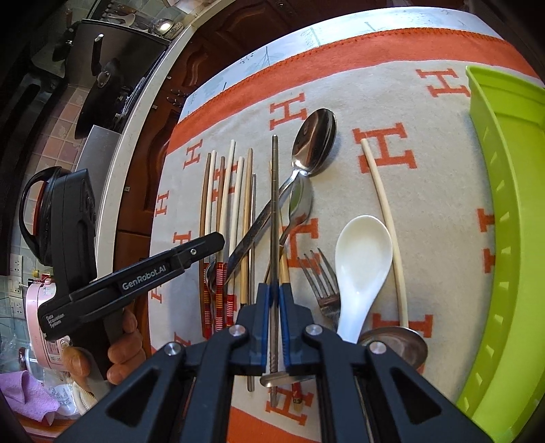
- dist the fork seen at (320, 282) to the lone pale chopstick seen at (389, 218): 7 centimeters
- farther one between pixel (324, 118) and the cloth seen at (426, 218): Pixel (324, 118)
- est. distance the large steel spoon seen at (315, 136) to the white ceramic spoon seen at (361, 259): 10 centimeters
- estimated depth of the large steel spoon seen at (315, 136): 15 centimeters
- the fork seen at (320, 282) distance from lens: 16 centimeters
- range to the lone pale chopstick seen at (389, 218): 13 centimeters
